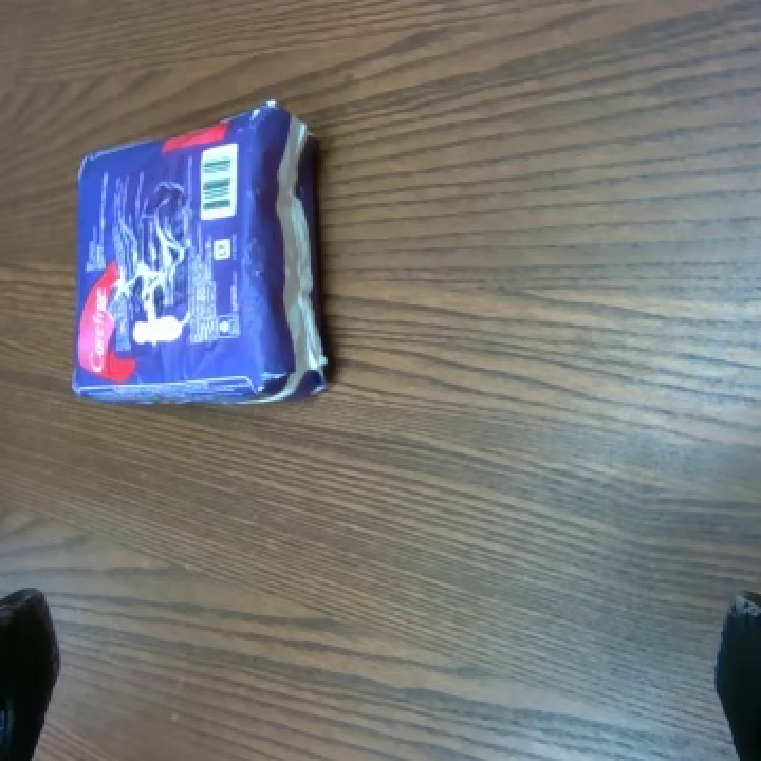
Q: Is the end effector's horizontal position to the left of the barcode at (216, 157)? Write 1 for yes and 0 for no.
A: 0
Q: Quick check: is the end effector to the left of the purple packet at (199, 320)? Write 1 for yes and 0 for no.
A: 0
